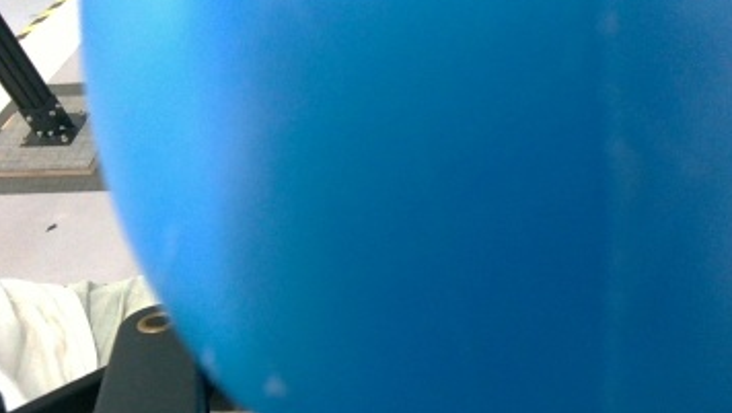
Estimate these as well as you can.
### Is the point at (313, 107) more in the foreground than the point at (35, 188)?
yes

### I want to know how far the point at (50, 66) is from the camera.
156.4 cm from the camera.

### Going by depth from the camera, is the point at (70, 27) the nearer one relative to the point at (31, 278)?
no

### What's the depth to the point at (311, 239)?
I'd estimate 5.0 cm.

